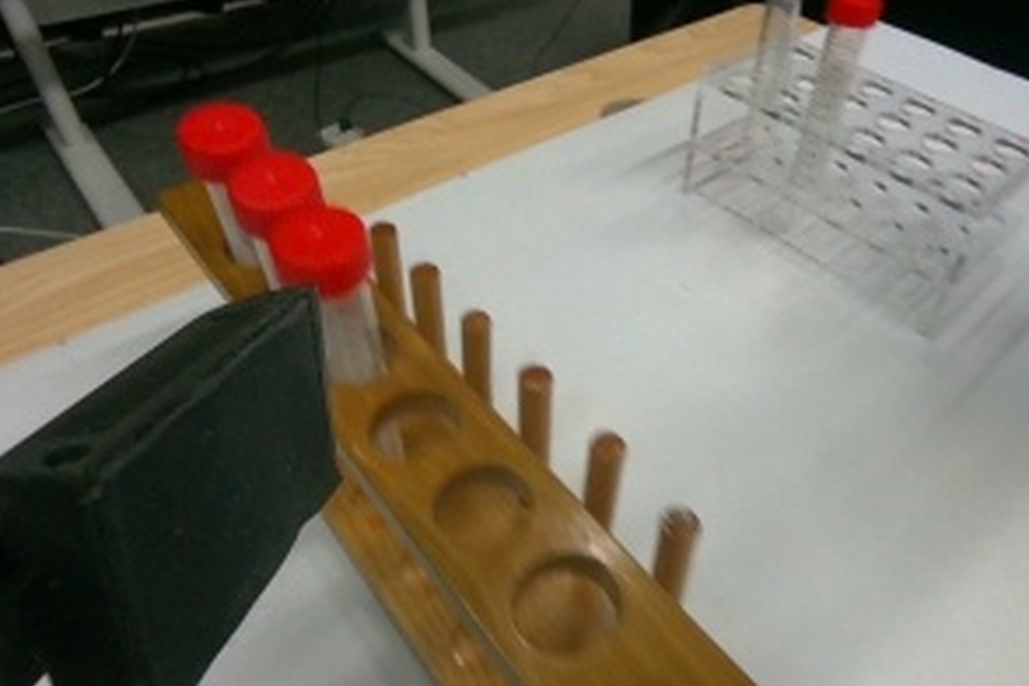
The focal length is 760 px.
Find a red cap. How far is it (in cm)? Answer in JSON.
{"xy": [222, 127], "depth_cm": 19.6}
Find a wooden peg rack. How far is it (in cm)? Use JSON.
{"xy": [537, 617], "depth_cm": 15.6}
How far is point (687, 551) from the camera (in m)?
0.187
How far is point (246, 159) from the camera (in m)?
0.194
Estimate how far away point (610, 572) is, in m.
0.162
